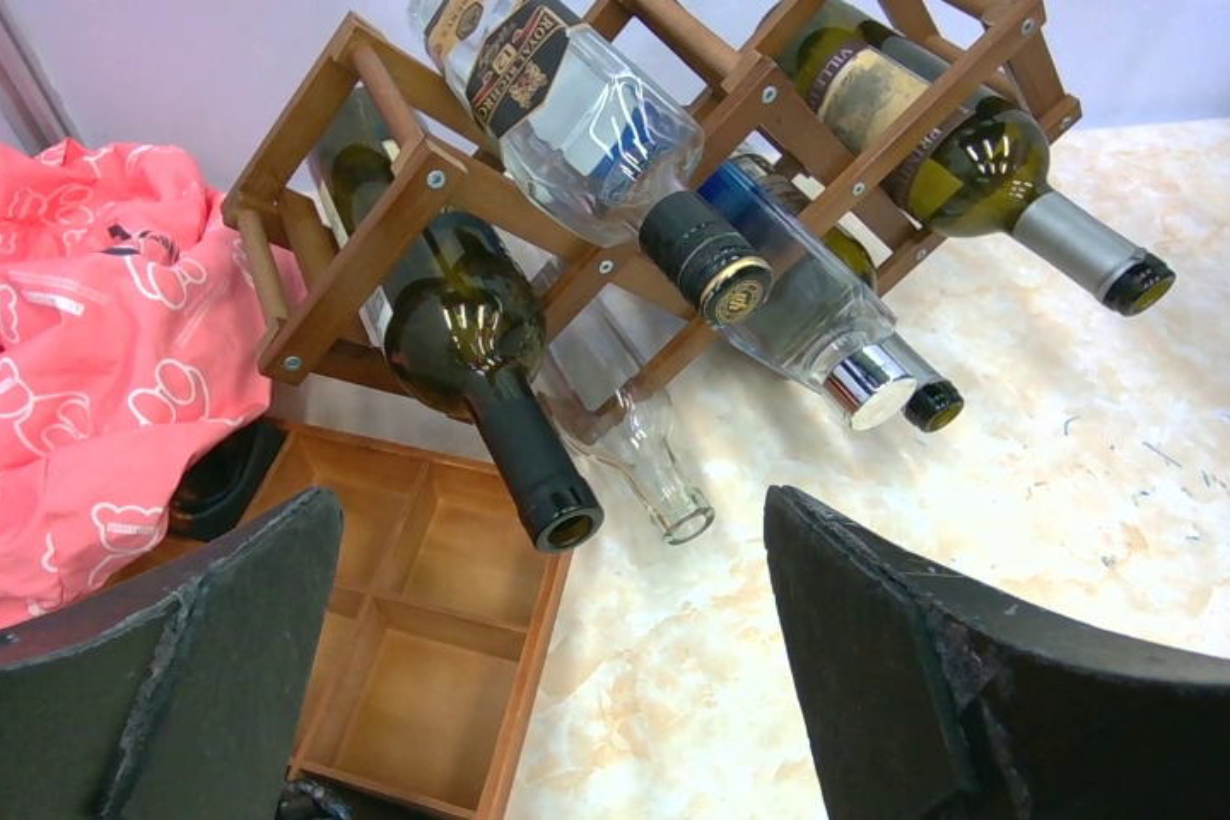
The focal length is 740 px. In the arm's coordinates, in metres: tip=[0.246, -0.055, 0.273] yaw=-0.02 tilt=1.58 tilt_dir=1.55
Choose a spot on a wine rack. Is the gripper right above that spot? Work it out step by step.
Wine rack: at (313, 342)
Spot straight below the gripper: (565, 814)
Error right in the picture: about -0.106 m
Error up in the picture: about 0.149 m
Picture right, in the arm's axes = (cos(yaw), sin(yaw)) = (cos(-0.02), sin(-0.02)) = (1.000, -0.020)
Picture up, in the arm's axes = (-sin(yaw), cos(yaw)) = (0.020, 1.000)
Move = error right * picture right + error up * picture up = -0.106 * (1.000, -0.020) + 0.149 * (0.020, 1.000) = (-0.103, 0.151) m
Target = tip + move = (0.246, -0.055) + (-0.103, 0.151) = (0.143, 0.096) m
Length of the move = sqrt((-0.103)^2 + 0.151^2) = 0.183 m
Lined up (within 0.02 m)? 0.183 >= 0.02, so no
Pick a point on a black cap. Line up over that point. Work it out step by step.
Black cap: at (706, 257)
Spot straight below the gripper: (565, 814)
Error right in the picture: about 0.052 m
Error up in the picture: about 0.121 m
Picture right, in the arm's axes = (cos(yaw), sin(yaw)) = (cos(-0.02), sin(-0.02)) = (1.000, -0.020)
Picture up, in the arm's axes = (-sin(yaw), cos(yaw)) = (0.020, 1.000)
Move = error right * picture right + error up * picture up = 0.052 * (1.000, -0.020) + 0.121 * (0.020, 1.000) = (0.054, 0.120) m
Target = tip + move = (0.246, -0.055) + (0.054, 0.120) = (0.300, 0.065) m
Length of the move = sqrt(0.054^2 + 0.120^2) = 0.132 m
Lined up already (within 0.02 m)? 0.132 >= 0.02, so no
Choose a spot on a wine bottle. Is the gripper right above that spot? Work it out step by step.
Wine bottle: at (967, 183)
Spot straight below the gripper: (565, 814)
Error right in the picture: about 0.222 m
Error up in the picture: about 0.266 m
Picture right, in the arm's axes = (cos(yaw), sin(yaw)) = (cos(-0.02), sin(-0.02)) = (1.000, -0.020)
Picture up, in the arm's axes = (-sin(yaw), cos(yaw)) = (0.020, 1.000)
Move = error right * picture right + error up * picture up = 0.222 * (1.000, -0.020) + 0.266 * (0.020, 1.000) = (0.227, 0.262) m
Target = tip + move = (0.246, -0.055) + (0.227, 0.262) = (0.473, 0.207) m
Length of the move = sqrt(0.227^2 + 0.262^2) = 0.347 m
Lined up (within 0.02 m)? 0.347 >= 0.02, so no
